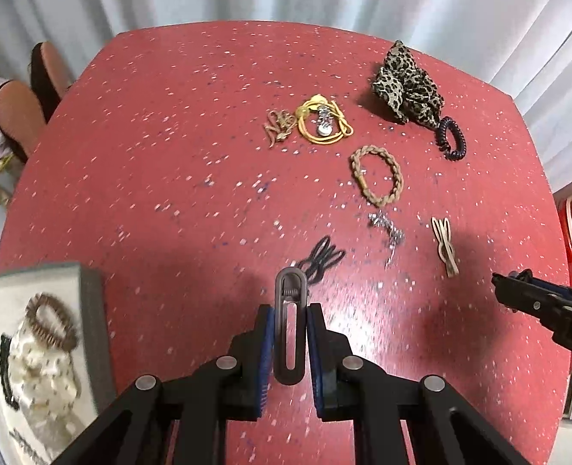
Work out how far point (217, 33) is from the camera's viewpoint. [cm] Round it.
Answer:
30 centimetres
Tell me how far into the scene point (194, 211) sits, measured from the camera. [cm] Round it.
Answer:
20 centimetres
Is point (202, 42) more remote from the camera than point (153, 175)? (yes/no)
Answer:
yes
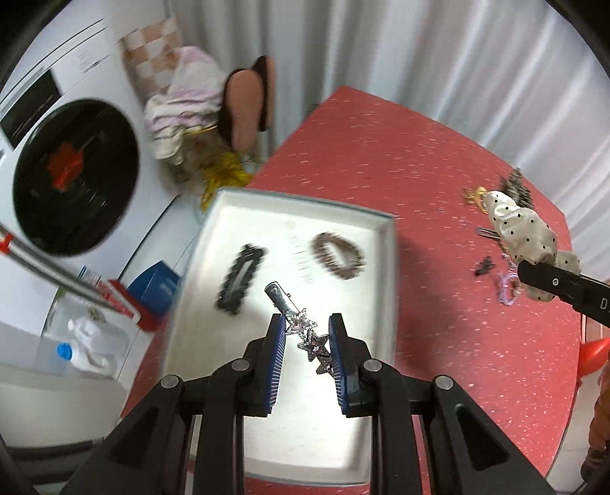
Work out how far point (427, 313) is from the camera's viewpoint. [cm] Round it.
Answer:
25 centimetres
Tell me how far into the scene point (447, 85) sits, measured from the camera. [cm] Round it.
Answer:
38 centimetres
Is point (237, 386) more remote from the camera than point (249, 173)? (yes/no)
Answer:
no
